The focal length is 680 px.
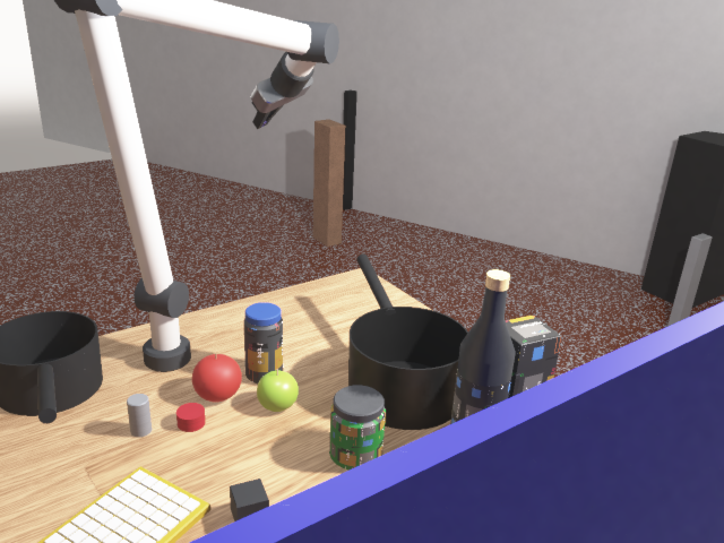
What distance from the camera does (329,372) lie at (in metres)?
1.20

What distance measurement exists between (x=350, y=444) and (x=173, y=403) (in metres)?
0.33

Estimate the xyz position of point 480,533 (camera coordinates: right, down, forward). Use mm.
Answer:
(70, 155, 400)

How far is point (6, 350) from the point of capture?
1130mm

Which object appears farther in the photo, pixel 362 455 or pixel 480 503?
pixel 362 455

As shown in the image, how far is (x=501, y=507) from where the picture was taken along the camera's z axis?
15.89 inches

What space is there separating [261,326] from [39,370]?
1.106 ft

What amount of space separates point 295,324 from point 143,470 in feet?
1.57

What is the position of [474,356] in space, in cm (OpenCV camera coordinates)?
(15.2, 11.5, 91.4)

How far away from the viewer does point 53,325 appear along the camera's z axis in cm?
117.2

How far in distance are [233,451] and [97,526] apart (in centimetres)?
21.7

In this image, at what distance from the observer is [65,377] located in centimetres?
105.0

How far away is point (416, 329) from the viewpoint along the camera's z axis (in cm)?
120.7

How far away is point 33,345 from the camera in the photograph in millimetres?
1170

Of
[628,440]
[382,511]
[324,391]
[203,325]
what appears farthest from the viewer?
[203,325]

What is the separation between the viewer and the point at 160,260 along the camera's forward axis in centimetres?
109.5

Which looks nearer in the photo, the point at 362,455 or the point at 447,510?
the point at 447,510
